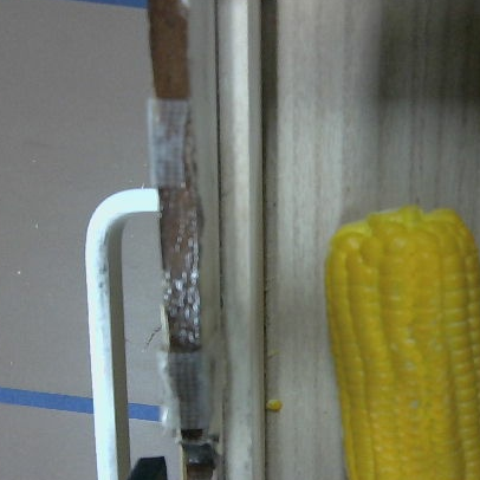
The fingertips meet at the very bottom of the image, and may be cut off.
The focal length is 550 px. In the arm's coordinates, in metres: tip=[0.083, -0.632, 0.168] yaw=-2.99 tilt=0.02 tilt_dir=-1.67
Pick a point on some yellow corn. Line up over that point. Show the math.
Yellow corn: pixel (404, 272)
Going straight down, the gripper lands at: (320, 401)
Error right in the image: about 0.025 m
Error up in the image: about 0.055 m
Image right, in the arm's axes = (cos(yaw), sin(yaw)) = (cos(-2.99), sin(-2.99)) = (-0.989, -0.151)
Image up, in the arm's axes = (-sin(yaw), cos(yaw)) = (0.151, -0.989)
Move = error right * image right + error up * image up = 0.025 * (-0.989, -0.151) + 0.055 * (0.151, -0.989) = (-0.016, -0.058) m
New position = tip + move = (0.083, -0.632) + (-0.016, -0.058) = (0.067, -0.690) m
Length of the move = sqrt((-0.016)^2 + (-0.058)^2) = 0.060 m
Lined up before moving (within 0.02 m)? 0.060 >= 0.02, so no
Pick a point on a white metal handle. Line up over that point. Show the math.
White metal handle: pixel (123, 205)
Going straight down, the gripper lands at: (320, 401)
Error right in the image: about -0.062 m
Error up in the image: about 0.077 m
Image right, in the arm's axes = (cos(yaw), sin(yaw)) = (cos(-2.99), sin(-2.99)) = (-0.989, -0.151)
Image up, in the arm's axes = (-sin(yaw), cos(yaw)) = (0.151, -0.989)
Move = error right * image right + error up * image up = -0.062 * (-0.989, -0.151) + 0.077 * (0.151, -0.989) = (0.073, -0.067) m
New position = tip + move = (0.083, -0.632) + (0.073, -0.067) = (0.156, -0.699) m
Length of the move = sqrt(0.073^2 + (-0.067)^2) = 0.099 m
Lined up before moving (within 0.02 m)? 0.099 >= 0.02, so no
